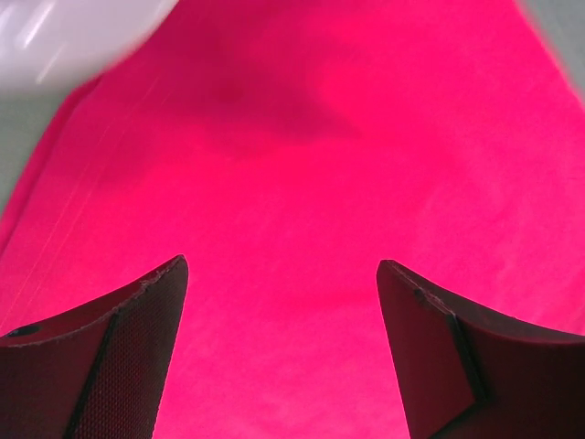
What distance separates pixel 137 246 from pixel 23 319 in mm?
73

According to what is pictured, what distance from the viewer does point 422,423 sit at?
102 mm

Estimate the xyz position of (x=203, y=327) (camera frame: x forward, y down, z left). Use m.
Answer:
(0.231, 0.069, 0.058)

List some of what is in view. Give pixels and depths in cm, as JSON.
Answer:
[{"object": "red cloth", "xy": [292, 183], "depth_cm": 20.2}]

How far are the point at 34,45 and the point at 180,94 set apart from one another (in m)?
0.06

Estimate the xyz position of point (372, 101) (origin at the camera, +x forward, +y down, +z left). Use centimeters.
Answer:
(19.3, -6.4, -4.3)

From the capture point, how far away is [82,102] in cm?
15.2

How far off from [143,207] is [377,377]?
250 millimetres

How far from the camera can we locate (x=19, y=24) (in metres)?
0.14

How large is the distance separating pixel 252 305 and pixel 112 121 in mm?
136

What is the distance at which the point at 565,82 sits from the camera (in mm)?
228

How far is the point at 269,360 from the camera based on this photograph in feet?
0.87

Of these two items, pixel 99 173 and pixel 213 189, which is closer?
pixel 99 173

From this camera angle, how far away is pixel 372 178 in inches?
8.50

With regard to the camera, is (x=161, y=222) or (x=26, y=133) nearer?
(x=26, y=133)

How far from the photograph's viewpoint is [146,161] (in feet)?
0.56

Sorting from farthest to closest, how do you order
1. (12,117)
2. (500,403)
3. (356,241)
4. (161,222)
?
1. (356,241)
2. (161,222)
3. (12,117)
4. (500,403)

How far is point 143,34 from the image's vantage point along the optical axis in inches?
5.81
